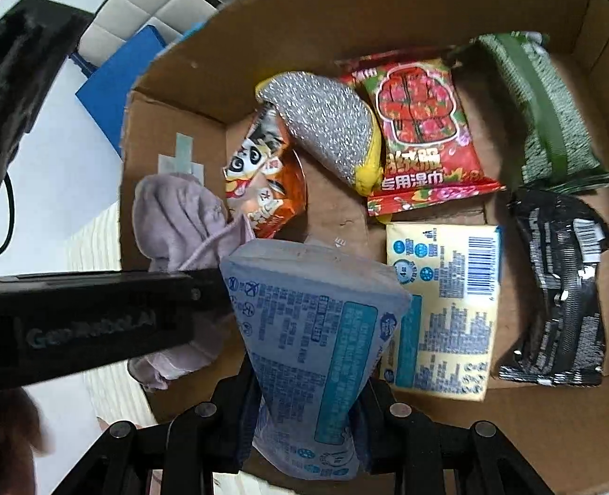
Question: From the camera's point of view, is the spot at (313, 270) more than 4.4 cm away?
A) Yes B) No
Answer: A)

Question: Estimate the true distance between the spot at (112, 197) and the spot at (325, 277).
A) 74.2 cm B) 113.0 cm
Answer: A)

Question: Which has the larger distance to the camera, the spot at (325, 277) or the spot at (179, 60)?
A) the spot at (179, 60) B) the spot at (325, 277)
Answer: A)

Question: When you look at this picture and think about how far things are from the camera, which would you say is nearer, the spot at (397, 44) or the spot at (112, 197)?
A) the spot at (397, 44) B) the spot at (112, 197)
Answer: A)

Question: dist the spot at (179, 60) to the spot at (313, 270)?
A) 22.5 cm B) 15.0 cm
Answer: B)

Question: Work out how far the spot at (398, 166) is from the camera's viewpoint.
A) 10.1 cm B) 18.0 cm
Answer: B)

